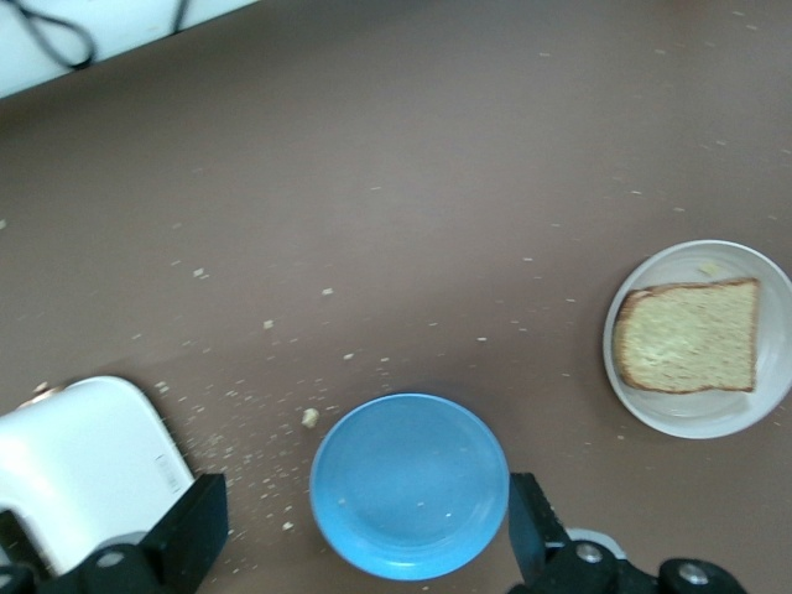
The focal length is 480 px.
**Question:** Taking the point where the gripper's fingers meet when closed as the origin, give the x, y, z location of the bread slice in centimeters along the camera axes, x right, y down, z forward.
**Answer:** (28.9, -3.1, 30.0)

